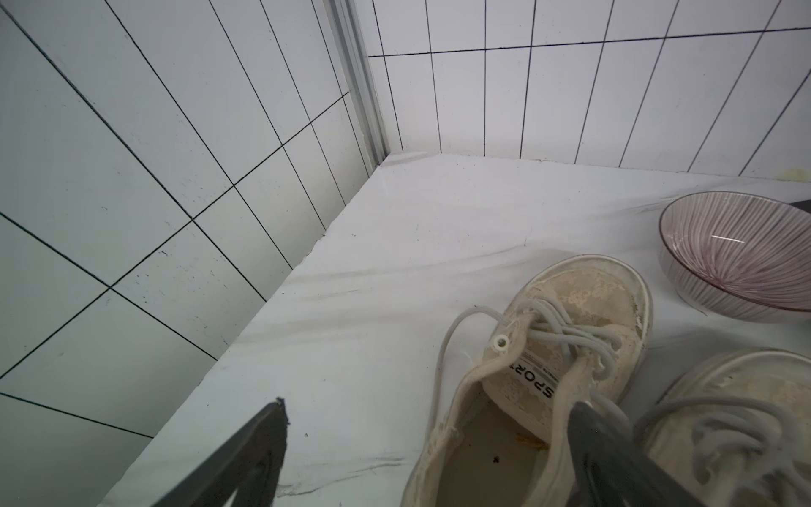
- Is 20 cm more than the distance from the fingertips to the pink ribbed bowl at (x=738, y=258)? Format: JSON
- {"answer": false}
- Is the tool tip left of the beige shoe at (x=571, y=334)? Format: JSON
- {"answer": true}
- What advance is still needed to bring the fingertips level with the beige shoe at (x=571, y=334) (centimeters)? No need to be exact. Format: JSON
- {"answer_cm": 6}
